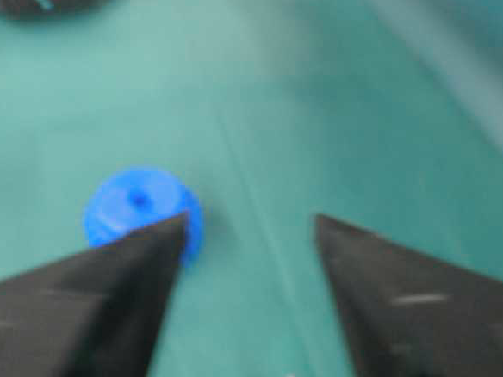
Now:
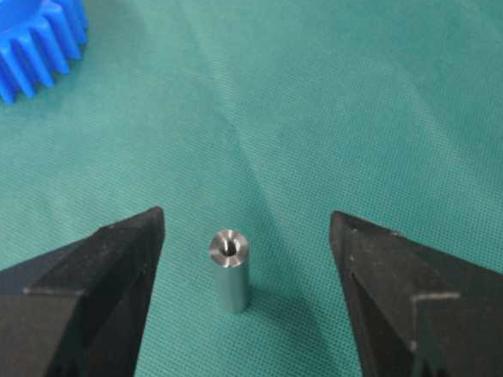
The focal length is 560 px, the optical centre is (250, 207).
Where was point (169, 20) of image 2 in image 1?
[255, 237]
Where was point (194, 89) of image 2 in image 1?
[269, 285]
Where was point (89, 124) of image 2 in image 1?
[201, 303]
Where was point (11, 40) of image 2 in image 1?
hidden
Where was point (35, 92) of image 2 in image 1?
hidden
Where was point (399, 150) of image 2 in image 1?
hidden
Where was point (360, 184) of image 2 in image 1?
hidden
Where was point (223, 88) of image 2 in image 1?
[288, 287]
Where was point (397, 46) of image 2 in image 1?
hidden
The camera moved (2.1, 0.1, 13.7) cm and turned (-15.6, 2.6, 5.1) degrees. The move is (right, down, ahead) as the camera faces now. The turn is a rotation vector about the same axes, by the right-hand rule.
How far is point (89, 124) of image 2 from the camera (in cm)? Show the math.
Same point in image 1: (201, 303)
Lens distortion: small
With the camera's turn undone = (201, 303) rotated by (15.6, -2.6, -5.1) degrees = (178, 155)
Parallax in x = 178 - 89 = 89 px
Pixels from centre = 178 - 250 = -72 px
Depth = (focal length * move right - pixels from centre * move ahead) / parallax = (560 * 2.1 - (-72) * 13.7) / 89 = (1176 - (-986.4)) / 89 = 2162.4 / 89 = 24.3 cm
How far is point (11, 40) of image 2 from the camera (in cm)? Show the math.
Same point in image 1: hidden, so can't triangulate
Depth by eye ≈ 22.6 cm
